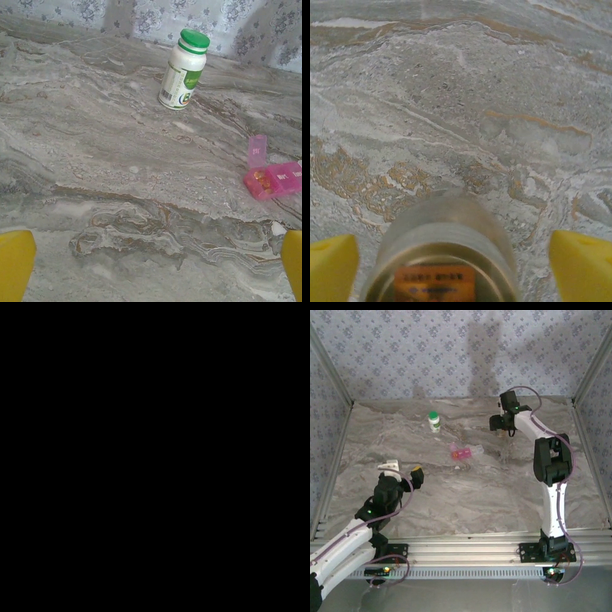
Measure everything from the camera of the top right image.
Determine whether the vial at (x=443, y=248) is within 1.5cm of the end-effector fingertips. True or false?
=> false
